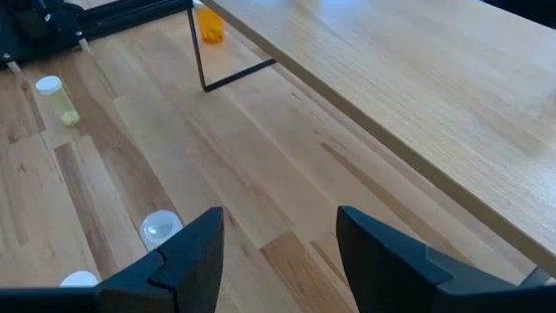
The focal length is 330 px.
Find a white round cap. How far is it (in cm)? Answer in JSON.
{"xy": [162, 224], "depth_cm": 25.5}
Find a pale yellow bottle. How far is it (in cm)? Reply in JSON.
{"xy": [50, 89], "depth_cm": 36.9}
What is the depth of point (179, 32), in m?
0.548
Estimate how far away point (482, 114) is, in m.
0.201
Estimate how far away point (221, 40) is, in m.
0.530
